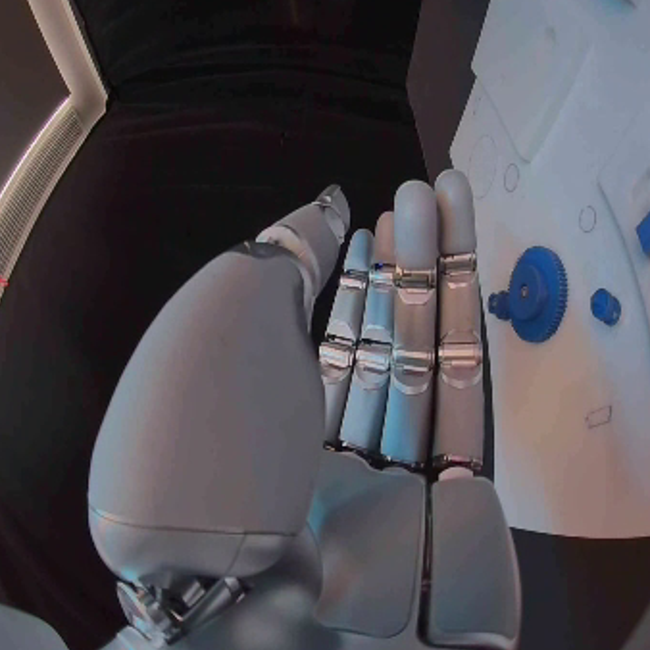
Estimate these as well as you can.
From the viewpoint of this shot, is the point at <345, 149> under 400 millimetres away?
No
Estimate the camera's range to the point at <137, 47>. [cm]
80.1 centimetres
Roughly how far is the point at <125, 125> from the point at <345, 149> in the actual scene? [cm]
105.4 centimetres
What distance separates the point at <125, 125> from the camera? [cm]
83.8 centimetres
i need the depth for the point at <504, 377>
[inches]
8.5 inches
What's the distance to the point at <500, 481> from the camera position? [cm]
19.5 centimetres
